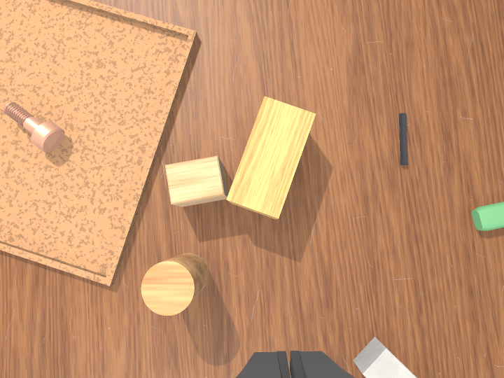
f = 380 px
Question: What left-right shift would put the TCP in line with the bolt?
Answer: Taken left-right from the claw, the bolt is located 22 centimeters left.

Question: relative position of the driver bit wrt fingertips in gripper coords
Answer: The end effector reaches the driver bit with its fingertips after moving 16 centimeters right, 5 centimeters up and 31 centimeters forward.

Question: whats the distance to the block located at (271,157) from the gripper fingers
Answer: The block located at (271,157) sits 26 centimeters from the gripper's fingertips.

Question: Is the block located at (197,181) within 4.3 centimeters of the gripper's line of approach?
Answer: Nope

